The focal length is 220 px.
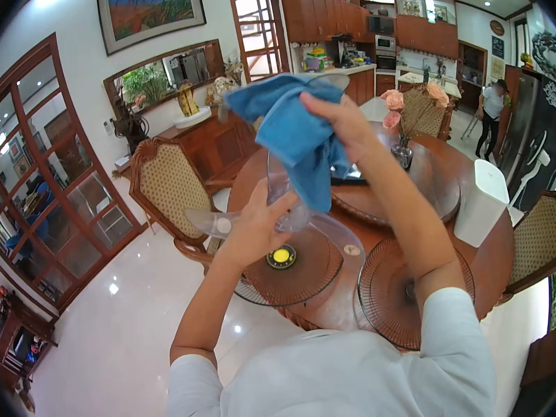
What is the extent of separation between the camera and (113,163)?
1.614 meters

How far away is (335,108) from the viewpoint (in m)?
0.222

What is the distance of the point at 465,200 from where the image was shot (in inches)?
26.12

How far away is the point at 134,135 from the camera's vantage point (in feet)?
5.153

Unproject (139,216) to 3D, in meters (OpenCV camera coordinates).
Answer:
(-1.612, 0.090, 2.114)

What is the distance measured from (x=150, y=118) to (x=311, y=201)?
2127mm

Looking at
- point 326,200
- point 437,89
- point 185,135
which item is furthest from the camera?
point 185,135

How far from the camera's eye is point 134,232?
2.059 metres

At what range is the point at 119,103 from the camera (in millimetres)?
1298

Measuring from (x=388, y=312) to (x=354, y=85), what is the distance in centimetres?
409.7

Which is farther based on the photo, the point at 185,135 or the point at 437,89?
the point at 185,135

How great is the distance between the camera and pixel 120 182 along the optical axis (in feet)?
6.127

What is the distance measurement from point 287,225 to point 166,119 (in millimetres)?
2163

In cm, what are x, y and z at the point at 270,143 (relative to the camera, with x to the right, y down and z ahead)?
(-0.8, -6.8, 21.9)

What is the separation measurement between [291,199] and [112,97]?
6.830 feet

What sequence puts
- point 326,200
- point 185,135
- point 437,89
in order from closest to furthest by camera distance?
point 326,200
point 437,89
point 185,135

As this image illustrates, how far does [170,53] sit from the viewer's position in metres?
1.624

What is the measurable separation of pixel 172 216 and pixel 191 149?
1.021 metres

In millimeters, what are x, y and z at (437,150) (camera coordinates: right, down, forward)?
(1089, -402, 1124)

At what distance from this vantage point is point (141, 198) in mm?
896

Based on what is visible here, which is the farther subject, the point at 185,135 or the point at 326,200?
the point at 185,135

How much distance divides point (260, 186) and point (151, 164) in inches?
37.74
